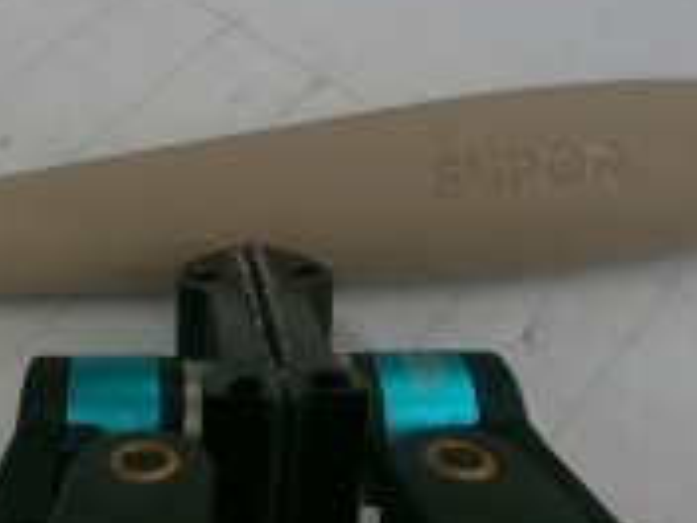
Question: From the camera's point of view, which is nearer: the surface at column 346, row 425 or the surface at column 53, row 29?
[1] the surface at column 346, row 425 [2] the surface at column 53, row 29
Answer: [1] the surface at column 346, row 425

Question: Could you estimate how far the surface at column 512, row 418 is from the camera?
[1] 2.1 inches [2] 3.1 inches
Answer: [2] 3.1 inches

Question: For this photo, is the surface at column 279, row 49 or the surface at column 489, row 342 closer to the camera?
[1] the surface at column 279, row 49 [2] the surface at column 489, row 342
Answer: [2] the surface at column 489, row 342

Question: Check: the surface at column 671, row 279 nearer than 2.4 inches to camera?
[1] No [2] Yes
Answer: [1] No

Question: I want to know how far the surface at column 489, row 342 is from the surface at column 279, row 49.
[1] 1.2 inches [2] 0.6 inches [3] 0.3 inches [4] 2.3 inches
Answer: [4] 2.3 inches

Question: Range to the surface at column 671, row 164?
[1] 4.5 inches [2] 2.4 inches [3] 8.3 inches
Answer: [1] 4.5 inches

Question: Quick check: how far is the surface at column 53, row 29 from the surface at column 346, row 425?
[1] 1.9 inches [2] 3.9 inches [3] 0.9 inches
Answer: [2] 3.9 inches

